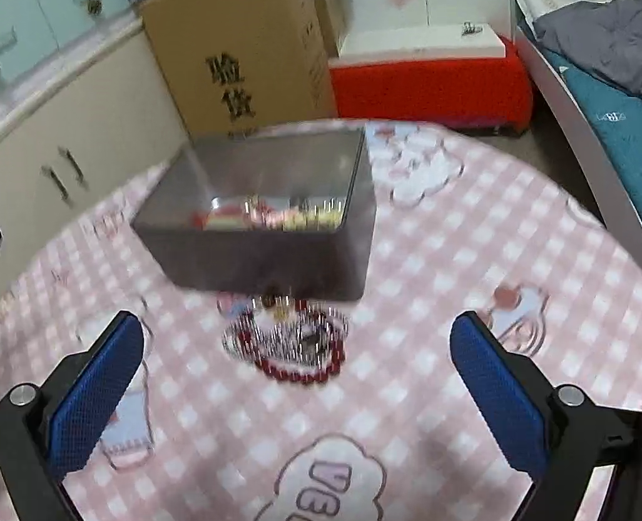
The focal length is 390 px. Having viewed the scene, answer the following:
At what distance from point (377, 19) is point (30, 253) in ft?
5.06

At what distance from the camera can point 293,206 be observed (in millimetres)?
301

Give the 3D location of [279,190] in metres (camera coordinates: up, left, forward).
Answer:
(0.055, 0.033, 0.302)

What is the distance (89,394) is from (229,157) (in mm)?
237

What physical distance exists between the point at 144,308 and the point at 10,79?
0.83 m

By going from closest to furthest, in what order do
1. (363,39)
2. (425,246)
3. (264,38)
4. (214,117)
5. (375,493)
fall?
(375,493), (425,246), (264,38), (214,117), (363,39)

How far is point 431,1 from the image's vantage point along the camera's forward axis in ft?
4.25

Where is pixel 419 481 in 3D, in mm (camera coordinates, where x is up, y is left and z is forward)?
(-110, -49, 163)

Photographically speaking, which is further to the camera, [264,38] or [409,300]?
[264,38]

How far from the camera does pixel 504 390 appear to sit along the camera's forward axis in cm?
8.1

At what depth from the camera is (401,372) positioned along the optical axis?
20.4cm

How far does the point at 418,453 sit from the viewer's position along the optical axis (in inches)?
6.81

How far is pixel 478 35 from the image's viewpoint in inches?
47.83

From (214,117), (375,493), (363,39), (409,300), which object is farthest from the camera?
(363,39)

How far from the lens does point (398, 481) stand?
0.17 metres

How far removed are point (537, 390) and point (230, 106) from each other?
117.3 centimetres

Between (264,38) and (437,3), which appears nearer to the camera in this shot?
(264,38)

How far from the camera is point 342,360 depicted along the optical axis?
0.21 m

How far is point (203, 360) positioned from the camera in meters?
0.23

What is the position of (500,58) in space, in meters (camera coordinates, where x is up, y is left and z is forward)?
(0.700, -0.664, 1.145)

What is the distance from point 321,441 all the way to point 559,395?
0.14 m

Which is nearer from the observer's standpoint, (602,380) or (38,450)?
(38,450)

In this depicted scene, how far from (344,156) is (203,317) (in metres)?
0.15
